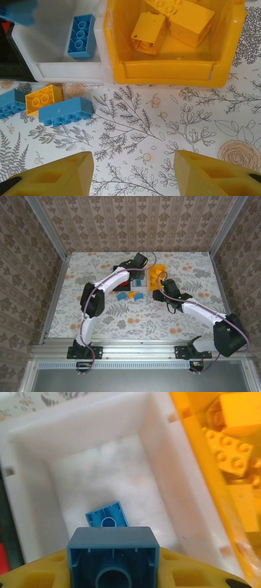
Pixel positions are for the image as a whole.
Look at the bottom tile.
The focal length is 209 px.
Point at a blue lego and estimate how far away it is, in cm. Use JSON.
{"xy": [113, 559], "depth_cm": 7.1}
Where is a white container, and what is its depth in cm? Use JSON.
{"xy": [32, 444], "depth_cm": 16.0}
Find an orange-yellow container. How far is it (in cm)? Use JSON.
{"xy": [188, 417], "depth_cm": 13.4}
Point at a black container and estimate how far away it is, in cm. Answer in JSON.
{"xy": [0, 508], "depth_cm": 13.0}
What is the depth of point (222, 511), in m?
0.125
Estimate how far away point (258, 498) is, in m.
0.198
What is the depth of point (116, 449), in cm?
21.2
